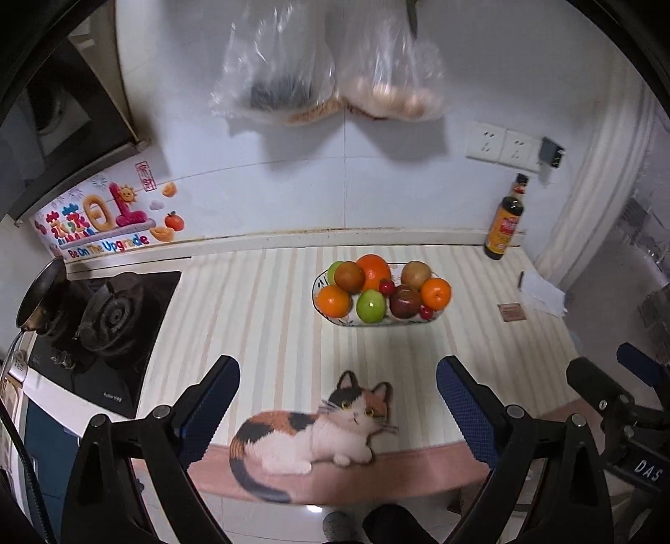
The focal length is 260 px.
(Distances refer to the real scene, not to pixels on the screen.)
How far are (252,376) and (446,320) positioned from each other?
15.62 inches

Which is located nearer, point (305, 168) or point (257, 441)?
point (257, 441)

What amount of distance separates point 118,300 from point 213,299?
12.21 inches

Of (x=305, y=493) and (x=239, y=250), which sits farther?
(x=239, y=250)

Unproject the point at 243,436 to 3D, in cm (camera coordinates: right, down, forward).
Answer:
(-15.4, 25.2, 35.5)

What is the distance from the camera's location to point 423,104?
0.31 metres

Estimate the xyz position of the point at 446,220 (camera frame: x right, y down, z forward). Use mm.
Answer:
(280, -165, 604)

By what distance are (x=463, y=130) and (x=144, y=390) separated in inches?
33.61

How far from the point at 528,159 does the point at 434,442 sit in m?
0.65

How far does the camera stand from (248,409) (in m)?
0.39

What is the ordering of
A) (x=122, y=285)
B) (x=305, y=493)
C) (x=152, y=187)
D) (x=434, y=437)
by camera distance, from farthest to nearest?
1. (x=122, y=285)
2. (x=152, y=187)
3. (x=434, y=437)
4. (x=305, y=493)

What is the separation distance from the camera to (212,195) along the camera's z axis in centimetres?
52.5

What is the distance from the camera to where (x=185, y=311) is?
0.52 metres

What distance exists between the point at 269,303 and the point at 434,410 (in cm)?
38.8

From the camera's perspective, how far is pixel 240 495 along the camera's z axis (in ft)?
0.93

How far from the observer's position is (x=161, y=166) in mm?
442

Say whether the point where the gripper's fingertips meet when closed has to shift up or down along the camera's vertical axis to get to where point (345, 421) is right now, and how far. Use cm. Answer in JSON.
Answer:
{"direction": "down", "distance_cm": 18.7}

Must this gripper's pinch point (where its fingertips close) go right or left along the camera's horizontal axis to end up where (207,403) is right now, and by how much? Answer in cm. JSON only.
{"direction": "left", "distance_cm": 4.6}

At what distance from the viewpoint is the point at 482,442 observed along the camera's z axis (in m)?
0.06

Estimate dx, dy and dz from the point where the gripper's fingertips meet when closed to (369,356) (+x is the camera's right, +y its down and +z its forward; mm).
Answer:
(59, 95, 322)

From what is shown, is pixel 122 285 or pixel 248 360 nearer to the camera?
pixel 248 360

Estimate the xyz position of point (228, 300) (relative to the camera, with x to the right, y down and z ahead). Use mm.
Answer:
(-243, 36, 541)

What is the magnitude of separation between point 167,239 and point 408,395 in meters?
0.71

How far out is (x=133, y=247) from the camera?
0.61 meters

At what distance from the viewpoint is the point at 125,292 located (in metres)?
0.52

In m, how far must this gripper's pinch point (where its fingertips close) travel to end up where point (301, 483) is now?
0.33

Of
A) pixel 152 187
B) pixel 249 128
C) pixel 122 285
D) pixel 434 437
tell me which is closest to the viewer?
pixel 434 437
